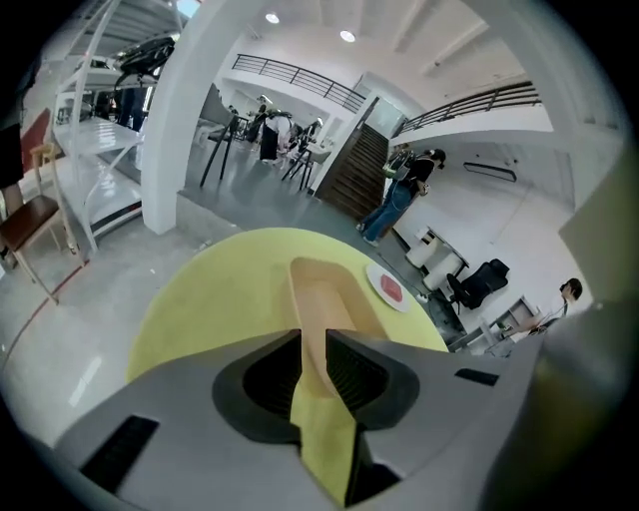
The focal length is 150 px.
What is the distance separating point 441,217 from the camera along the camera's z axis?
2.809 meters

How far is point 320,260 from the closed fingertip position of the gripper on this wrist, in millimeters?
113

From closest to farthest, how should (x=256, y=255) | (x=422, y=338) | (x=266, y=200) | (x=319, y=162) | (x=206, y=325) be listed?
1. (x=206, y=325)
2. (x=256, y=255)
3. (x=422, y=338)
4. (x=266, y=200)
5. (x=319, y=162)

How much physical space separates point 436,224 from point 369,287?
378.3 cm

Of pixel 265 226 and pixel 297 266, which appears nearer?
pixel 297 266

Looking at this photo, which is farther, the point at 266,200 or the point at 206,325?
the point at 266,200

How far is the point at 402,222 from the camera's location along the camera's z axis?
4117mm

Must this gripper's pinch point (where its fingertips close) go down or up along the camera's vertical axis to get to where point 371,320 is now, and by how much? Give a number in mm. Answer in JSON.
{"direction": "down", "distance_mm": 35}

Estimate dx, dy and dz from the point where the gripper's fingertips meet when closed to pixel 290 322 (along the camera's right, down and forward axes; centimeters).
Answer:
(-3.6, 1.6, 3.9)

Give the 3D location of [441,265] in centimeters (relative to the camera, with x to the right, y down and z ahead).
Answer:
(197.1, 14.7, 197.0)

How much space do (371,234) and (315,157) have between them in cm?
147.4

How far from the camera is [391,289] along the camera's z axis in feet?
1.129

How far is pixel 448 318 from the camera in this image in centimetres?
164.9

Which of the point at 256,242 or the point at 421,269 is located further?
the point at 421,269

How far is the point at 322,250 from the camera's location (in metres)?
0.335

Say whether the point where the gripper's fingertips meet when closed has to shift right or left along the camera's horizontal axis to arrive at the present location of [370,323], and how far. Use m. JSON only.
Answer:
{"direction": "right", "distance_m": 0.066}

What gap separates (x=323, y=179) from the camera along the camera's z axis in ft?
7.493

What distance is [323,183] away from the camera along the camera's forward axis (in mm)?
2325

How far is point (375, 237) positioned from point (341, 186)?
137.9 centimetres

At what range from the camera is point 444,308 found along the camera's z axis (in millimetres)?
1834

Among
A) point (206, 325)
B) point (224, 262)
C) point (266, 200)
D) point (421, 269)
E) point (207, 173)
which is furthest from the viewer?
point (421, 269)

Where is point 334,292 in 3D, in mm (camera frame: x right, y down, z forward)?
(29, 57, 232)

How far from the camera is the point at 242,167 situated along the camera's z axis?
1897 mm

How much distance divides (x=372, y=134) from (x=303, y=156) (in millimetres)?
4100

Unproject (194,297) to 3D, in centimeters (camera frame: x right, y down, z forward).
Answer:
(-12.4, 4.2, 12.5)

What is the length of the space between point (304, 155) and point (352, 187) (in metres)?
1.219

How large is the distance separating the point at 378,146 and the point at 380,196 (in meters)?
2.434
